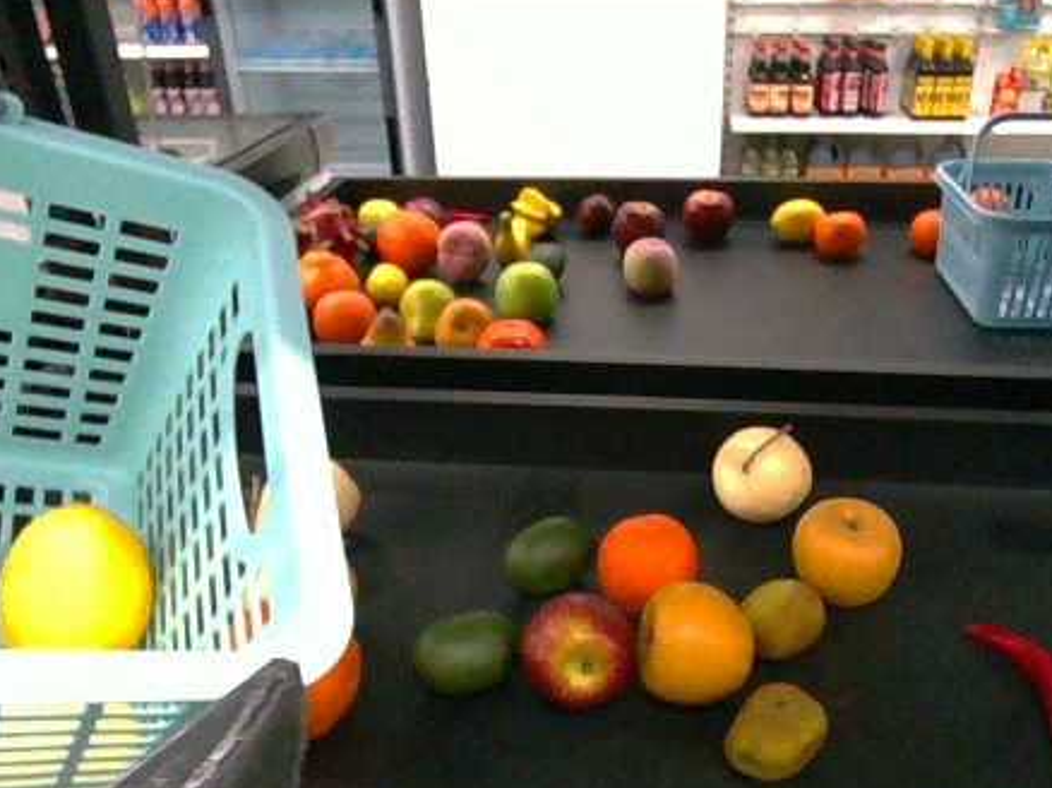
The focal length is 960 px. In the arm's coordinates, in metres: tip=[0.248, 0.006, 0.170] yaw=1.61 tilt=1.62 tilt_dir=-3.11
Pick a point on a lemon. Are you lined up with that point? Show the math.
Lemon: at (75, 577)
Where the gripper would land if it went straight down: below the picture
Offset right in the picture ≈ -0.265 m
Offset up in the picture ≈ 0.299 m
Picture right, in the arm's axes = (cos(yaw), sin(yaw)) = (cos(1.61), sin(1.61)) = (-0.039, 0.999)
Picture up, in the arm's axes = (-sin(yaw), cos(yaw)) = (-0.999, -0.039)
Move = offset right × picture right + offset up × picture up = -0.265 × (-0.039, 0.999) + 0.299 × (-0.999, -0.039) = (-0.288, -0.276) m
Goal = tip + move = (0.248, 0.006) + (-0.288, -0.276) = (-0.040, -0.270) m
Distance to move = √((-0.288)² + (-0.276)²) = 0.399 m
Lined up (within 0.02 m)? 0.399 ≥ 0.02, so no
